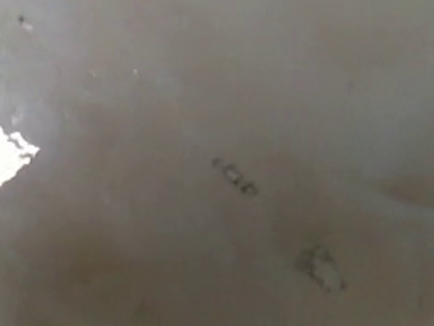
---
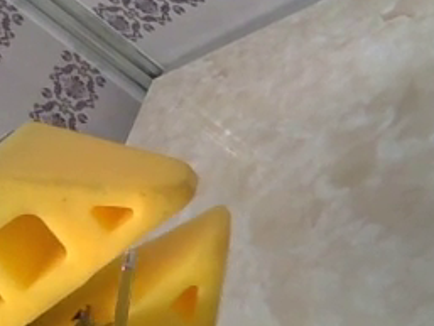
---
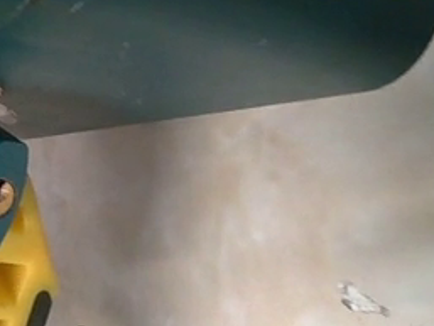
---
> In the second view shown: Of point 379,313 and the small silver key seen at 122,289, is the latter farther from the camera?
nope
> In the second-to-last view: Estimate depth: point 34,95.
31 inches
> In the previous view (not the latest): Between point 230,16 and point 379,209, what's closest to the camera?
point 379,209
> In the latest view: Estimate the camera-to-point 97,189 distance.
9 inches
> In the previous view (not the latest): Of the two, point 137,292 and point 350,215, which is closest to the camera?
point 137,292
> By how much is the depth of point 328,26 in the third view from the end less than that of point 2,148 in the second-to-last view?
1 inch
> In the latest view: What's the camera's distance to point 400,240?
5 inches
